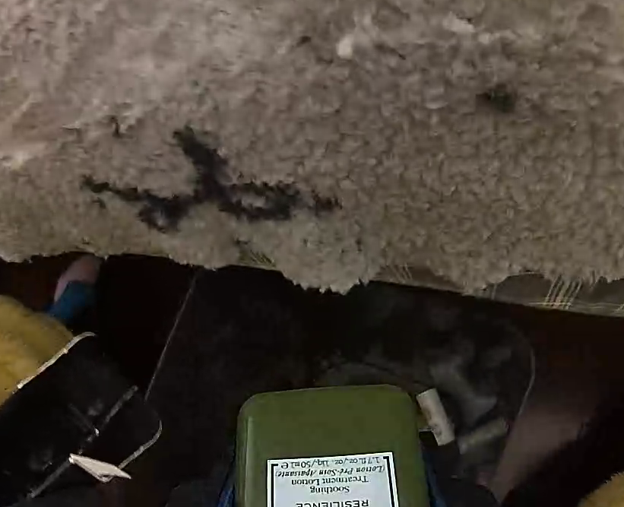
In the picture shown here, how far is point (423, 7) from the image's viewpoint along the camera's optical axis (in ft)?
0.236

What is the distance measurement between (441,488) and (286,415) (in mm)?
38

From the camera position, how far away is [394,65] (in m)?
0.085

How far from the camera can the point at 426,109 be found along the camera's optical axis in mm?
93

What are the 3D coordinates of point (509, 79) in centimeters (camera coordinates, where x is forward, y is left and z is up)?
(7.9, -3.6, 3.4)

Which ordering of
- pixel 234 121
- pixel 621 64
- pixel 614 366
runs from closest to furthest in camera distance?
pixel 621 64
pixel 234 121
pixel 614 366

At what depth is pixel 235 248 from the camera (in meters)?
0.188

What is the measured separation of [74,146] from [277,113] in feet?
0.247

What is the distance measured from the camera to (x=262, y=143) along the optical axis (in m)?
0.117

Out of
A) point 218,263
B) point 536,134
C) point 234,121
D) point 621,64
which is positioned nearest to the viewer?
point 621,64

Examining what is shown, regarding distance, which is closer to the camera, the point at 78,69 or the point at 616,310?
the point at 78,69

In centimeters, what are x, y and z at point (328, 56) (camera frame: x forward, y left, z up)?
(8.7, -0.3, 3.9)

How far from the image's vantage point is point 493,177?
0.105 metres

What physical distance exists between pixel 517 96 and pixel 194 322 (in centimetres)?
22.8

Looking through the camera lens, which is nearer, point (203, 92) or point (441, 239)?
point (203, 92)

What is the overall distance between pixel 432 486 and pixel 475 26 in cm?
9.1

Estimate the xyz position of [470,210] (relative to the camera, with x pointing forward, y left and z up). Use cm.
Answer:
(11.9, -4.2, 1.2)

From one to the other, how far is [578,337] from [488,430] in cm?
18.9

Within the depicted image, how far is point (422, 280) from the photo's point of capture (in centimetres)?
16.6

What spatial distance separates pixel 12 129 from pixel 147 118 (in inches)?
2.25

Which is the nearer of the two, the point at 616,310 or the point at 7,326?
the point at 616,310

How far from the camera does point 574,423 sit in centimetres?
31.8

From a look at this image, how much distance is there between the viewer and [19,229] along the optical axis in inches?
8.35
